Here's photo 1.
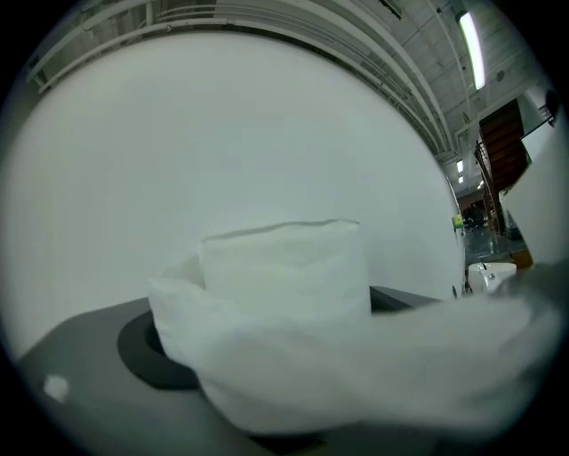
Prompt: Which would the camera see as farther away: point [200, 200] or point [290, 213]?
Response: point [290, 213]

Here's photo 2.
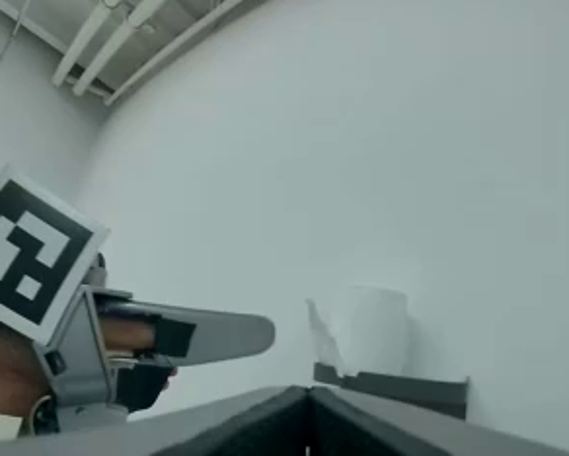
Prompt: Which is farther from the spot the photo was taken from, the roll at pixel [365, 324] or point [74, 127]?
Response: point [74, 127]

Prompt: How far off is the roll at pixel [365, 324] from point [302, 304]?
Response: 6.8 inches

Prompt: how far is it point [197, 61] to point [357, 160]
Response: 44.9 inches

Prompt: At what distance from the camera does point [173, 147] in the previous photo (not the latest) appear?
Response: 5.2 inches

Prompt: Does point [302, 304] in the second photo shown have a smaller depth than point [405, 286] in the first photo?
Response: nope

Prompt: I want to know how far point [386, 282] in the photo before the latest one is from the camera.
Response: 8.3 inches

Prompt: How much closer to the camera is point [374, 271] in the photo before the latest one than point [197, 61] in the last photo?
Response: 42.3 inches

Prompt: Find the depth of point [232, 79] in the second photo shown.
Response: 37.9 inches

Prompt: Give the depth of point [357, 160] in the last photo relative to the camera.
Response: 20.7 inches

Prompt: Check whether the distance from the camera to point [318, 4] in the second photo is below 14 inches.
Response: nope

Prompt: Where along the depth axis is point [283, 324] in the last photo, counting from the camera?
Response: 19.3 inches

